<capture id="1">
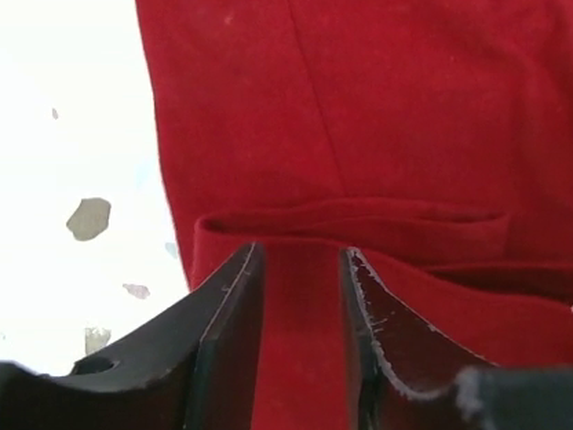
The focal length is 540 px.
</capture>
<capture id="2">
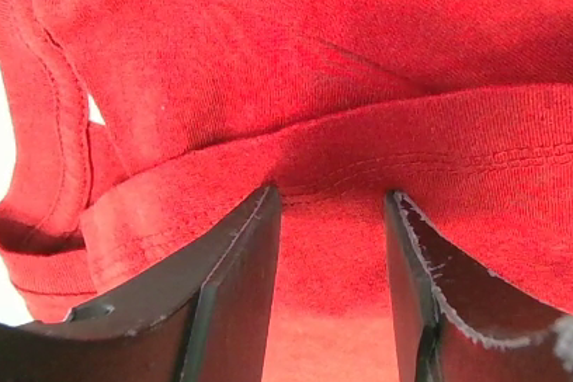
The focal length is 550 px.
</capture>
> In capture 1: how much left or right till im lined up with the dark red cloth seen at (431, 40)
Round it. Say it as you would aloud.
Five centimetres to the right.
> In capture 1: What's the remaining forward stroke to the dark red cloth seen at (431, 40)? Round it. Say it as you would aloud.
Nine centimetres.
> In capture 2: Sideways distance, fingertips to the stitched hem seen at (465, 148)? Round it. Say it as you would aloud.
Three centimetres to the right.
